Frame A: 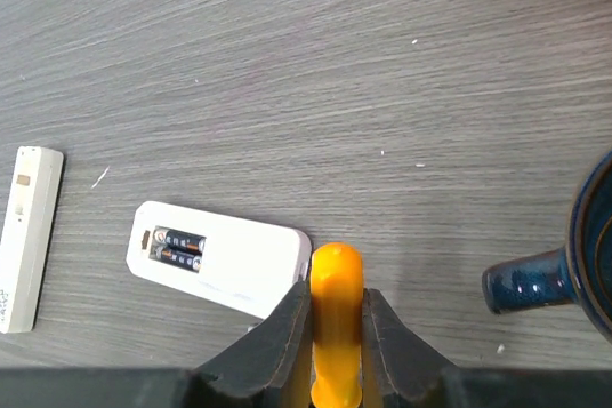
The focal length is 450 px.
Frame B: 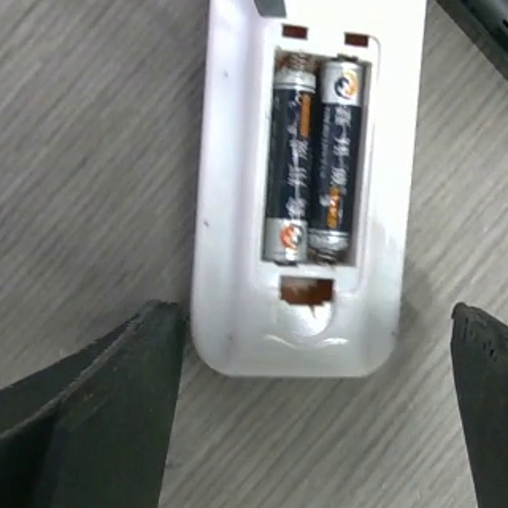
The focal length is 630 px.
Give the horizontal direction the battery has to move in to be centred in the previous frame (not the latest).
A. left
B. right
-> B
